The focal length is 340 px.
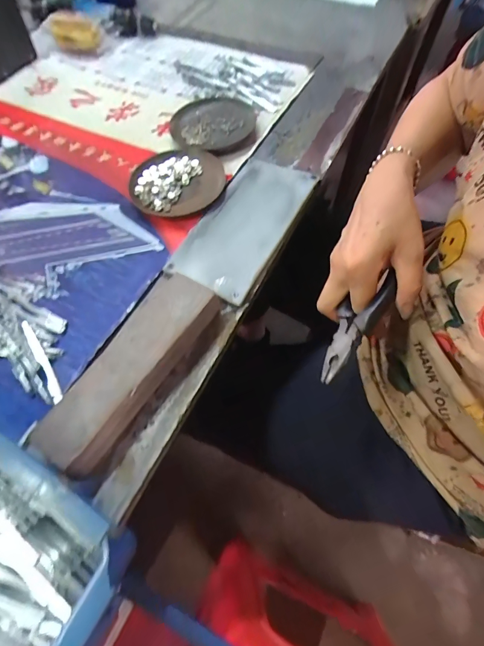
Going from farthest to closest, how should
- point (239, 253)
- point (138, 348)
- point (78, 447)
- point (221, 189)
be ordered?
point (221, 189) > point (239, 253) > point (138, 348) > point (78, 447)

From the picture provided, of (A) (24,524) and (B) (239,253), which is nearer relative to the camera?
(A) (24,524)

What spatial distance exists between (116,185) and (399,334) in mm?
429

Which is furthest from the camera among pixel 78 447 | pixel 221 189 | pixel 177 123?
pixel 177 123

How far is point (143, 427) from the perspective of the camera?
29.0cm

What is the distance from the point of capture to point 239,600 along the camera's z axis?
0.44 meters

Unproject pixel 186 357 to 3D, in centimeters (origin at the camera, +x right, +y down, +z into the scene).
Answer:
(-5.2, 3.3, 32.0)

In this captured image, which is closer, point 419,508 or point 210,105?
point 419,508

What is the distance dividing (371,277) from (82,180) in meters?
0.38

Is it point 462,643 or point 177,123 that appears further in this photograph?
point 462,643

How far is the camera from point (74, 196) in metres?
0.43

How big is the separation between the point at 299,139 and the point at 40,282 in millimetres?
368

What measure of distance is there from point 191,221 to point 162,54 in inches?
15.28

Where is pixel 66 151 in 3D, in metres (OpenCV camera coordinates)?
(-0.251, -0.244, 0.488)

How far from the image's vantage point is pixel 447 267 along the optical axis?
297mm

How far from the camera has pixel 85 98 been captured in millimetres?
559

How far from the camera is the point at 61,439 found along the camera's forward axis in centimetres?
25.9

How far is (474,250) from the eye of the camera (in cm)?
27.2

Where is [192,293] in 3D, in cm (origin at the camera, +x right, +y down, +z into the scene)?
(-4.6, -2.7, 31.6)

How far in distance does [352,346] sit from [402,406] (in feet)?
0.41

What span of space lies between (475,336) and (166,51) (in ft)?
2.11

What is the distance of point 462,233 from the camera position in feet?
0.94

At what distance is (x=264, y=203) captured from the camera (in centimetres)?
40.4
